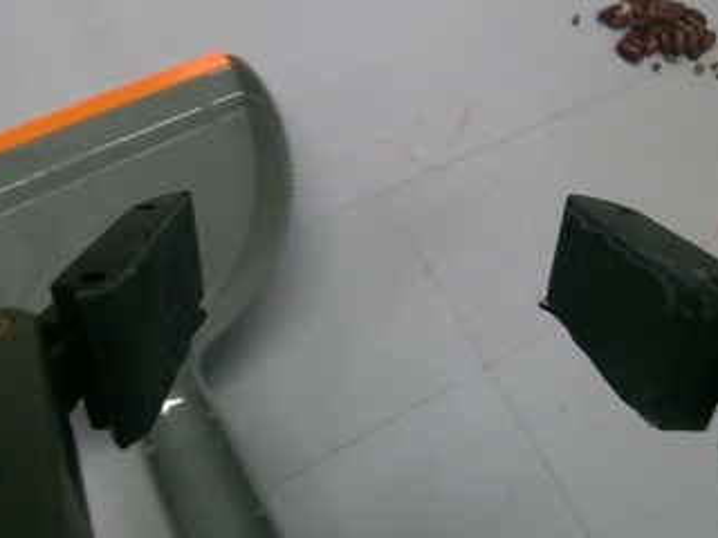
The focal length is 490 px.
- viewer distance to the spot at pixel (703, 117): 26.0cm
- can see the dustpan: yes
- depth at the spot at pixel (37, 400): 5.7cm
